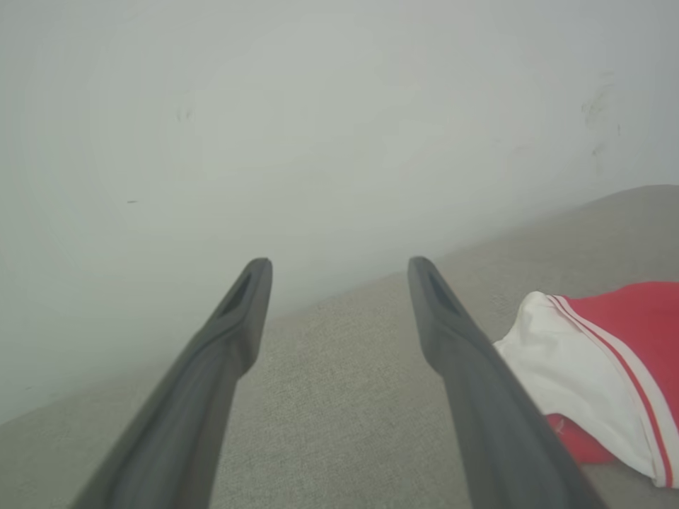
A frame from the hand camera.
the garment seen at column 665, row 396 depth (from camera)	19.9 cm
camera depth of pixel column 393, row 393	29.2 cm
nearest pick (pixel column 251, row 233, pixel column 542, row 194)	Pixel column 251, row 233
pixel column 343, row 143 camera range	52.6 cm
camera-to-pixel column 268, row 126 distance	48.8 cm
